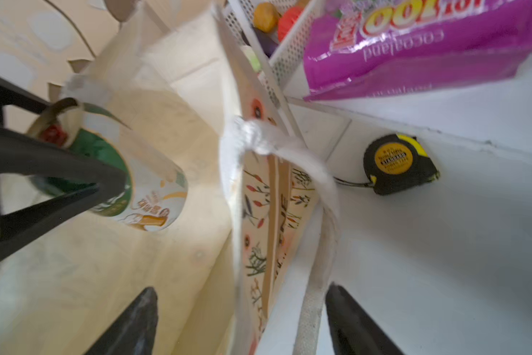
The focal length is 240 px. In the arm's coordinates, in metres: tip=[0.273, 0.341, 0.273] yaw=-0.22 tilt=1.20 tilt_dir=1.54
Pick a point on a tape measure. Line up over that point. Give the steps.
Tape measure: at (399, 164)
Going straight down, the gripper lands at: (341, 347)
Offset right in the image ≈ 0.120 m
Offset up in the image ≈ 0.167 m
Image right, in the arm's axes = (cos(yaw), sin(yaw)) = (cos(-0.22), sin(-0.22)) = (0.976, -0.218)
Image up, in the arm's axes = (-sin(yaw), cos(yaw)) = (0.218, 0.976)
Move = offset right × image right + offset up × image up = 0.120 × (0.976, -0.218) + 0.167 × (0.218, 0.976) = (0.154, 0.137) m
Target = tip + move = (0.273, 0.341) + (0.154, 0.137) = (0.427, 0.478) m
Length of the move = √(0.154² + 0.137²) = 0.206 m
Lined up before the move (within 0.02 m)? 0.206 ≥ 0.02, so no
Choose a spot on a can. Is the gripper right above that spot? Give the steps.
Can: at (142, 183)
Going straight down, the gripper lands at: (341, 347)
Offset right in the image ≈ -0.089 m
Offset up in the image ≈ 0.085 m
Image right, in the arm's axes = (cos(yaw), sin(yaw)) = (cos(-0.22), sin(-0.22)) = (0.976, -0.218)
Image up, in the arm's axes = (-sin(yaw), cos(yaw)) = (0.218, 0.976)
Move = offset right × image right + offset up × image up = -0.089 × (0.976, -0.218) + 0.085 × (0.218, 0.976) = (-0.068, 0.102) m
Target = tip + move = (0.273, 0.341) + (-0.068, 0.102) = (0.205, 0.443) m
Length of the move = √((-0.068)² + 0.102²) = 0.123 m
Lined up (within 0.02 m)? 0.123 ≥ 0.02, so no
